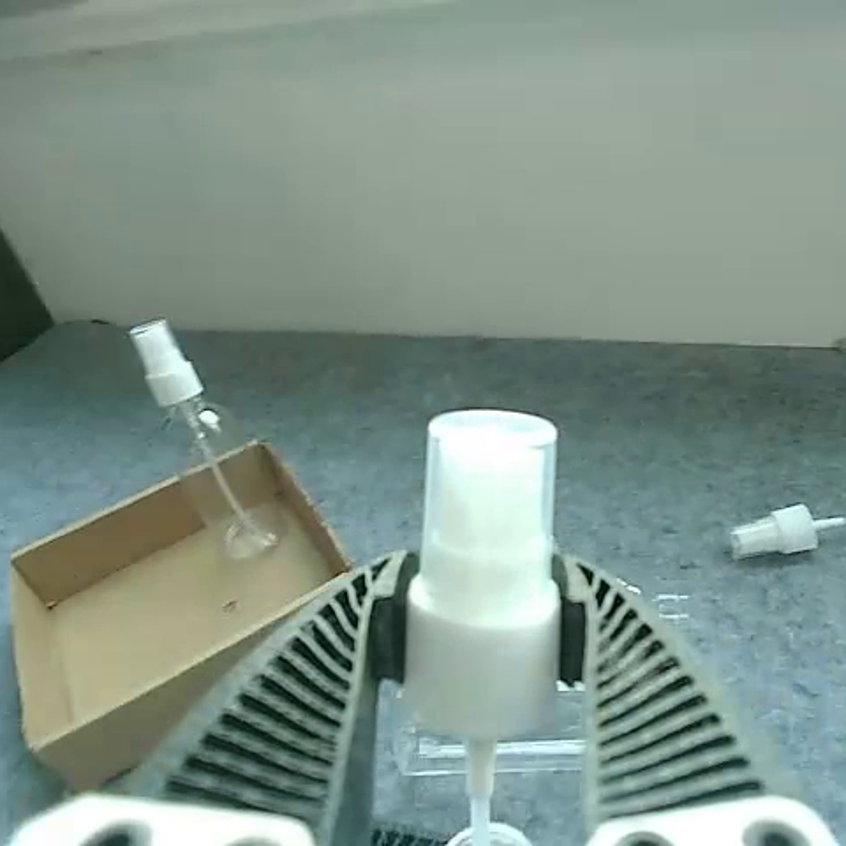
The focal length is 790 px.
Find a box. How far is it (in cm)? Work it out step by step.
Location: (64, 707)
Endpoints: (21, 707), (284, 468)
Apparent size = √((284 − 21)² + (707 − 468)²) = 355 px
Physical size ≈ 17.9 cm
Depth = focal length × physical size ÷ apparent size = 790 × 17.9 ÷ 355 = 39.8 cm
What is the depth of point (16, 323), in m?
0.759
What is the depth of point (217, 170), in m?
0.606
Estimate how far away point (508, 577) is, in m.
0.100
